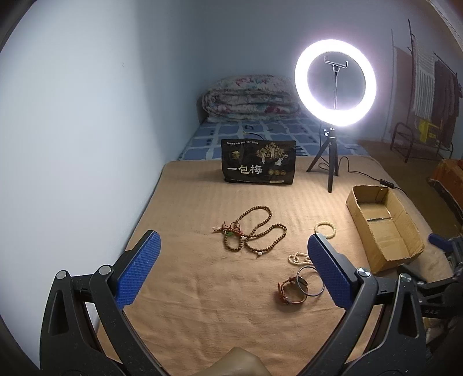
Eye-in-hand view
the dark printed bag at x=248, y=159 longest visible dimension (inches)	9.1
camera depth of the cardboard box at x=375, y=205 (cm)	42.5
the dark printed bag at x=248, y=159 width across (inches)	5.4
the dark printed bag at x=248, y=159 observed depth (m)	0.553
